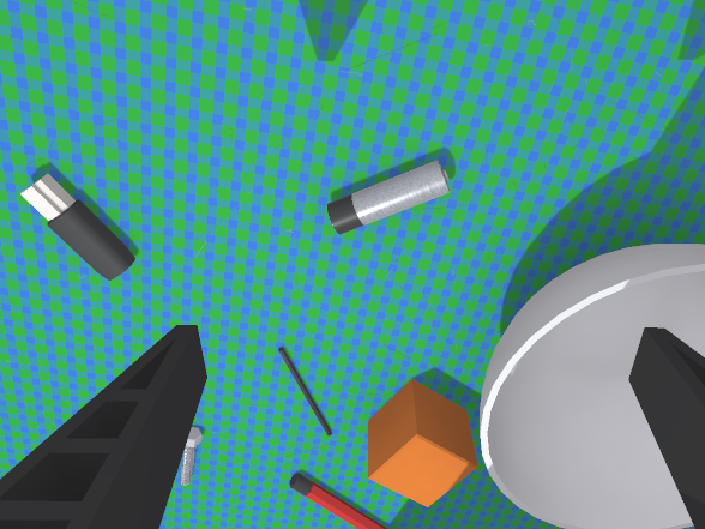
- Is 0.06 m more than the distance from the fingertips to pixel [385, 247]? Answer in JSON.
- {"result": false}
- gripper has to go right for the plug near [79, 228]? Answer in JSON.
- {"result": false}
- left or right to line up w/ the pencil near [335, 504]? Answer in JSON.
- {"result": "left"}
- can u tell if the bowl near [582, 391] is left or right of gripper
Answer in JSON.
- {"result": "right"}
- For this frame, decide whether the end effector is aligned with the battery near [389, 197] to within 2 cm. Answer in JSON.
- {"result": true}
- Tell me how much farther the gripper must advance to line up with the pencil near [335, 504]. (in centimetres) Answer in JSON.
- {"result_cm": 11}
